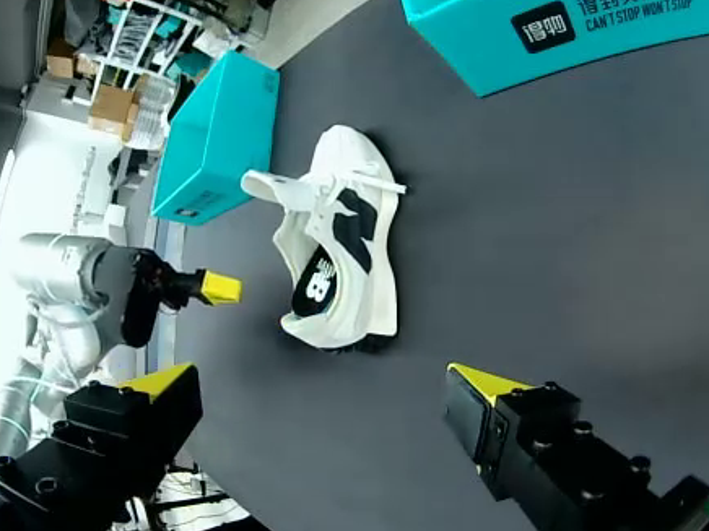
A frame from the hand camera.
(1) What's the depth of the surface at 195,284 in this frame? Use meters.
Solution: approximately 0.337 m
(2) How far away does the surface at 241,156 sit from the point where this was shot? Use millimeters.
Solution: approximately 585 mm
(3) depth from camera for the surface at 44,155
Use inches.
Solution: approximately 113.9 in
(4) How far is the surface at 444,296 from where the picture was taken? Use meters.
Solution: approximately 0.351 m
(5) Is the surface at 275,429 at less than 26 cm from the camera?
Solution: no
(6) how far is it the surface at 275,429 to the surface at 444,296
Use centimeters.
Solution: approximately 36.9 cm
